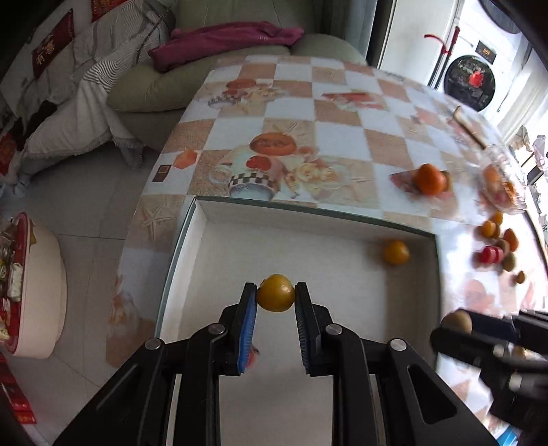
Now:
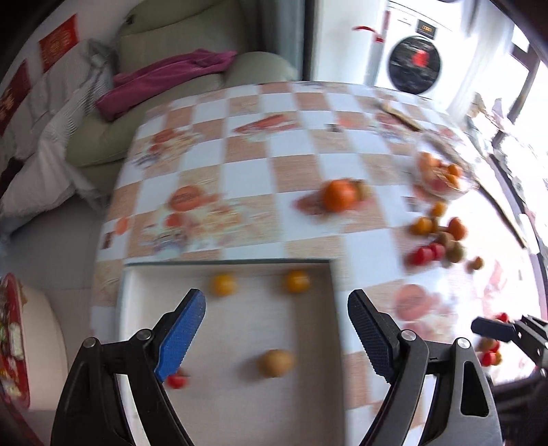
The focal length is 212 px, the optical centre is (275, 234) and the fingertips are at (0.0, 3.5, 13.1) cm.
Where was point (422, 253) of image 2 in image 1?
[488, 252]
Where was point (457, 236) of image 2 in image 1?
[511, 247]
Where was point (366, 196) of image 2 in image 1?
[450, 188]
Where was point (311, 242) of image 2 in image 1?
[405, 217]
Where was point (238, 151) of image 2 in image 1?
[328, 114]
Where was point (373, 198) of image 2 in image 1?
[453, 192]
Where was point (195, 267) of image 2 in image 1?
[292, 214]
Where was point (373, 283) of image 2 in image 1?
[451, 270]
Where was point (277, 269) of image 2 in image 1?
[377, 236]
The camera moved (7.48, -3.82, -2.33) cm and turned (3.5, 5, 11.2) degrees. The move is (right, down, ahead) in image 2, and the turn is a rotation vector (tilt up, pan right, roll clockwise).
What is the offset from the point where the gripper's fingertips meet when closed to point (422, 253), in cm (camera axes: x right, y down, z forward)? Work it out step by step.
Match in image 1: (488, 252)
Lens distortion: too large to triangulate
Depth ≈ 19.9 cm
Right of the camera ≈ 16.7 cm
Down from the camera ≈ 2.2 cm
Offset = (right, down, depth) - fingertips = (16.7, 2.2, 19.9) - (0.0, 3.5, 13.1) = (16.7, -1.3, 6.8) cm
Between the fingers? no
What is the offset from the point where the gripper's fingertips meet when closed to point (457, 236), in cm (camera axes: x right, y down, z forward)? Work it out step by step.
Match in image 1: (511, 247)
Lens distortion: too large to triangulate
Depth ≈ 20.4 cm
Right of the camera ≈ 24.0 cm
Down from the camera ≈ 0.3 cm
Offset = (right, down, depth) - fingertips = (24.0, 0.3, 20.4) - (0.0, 3.5, 13.1) = (24.0, -3.2, 7.3) cm
Between the fingers? no
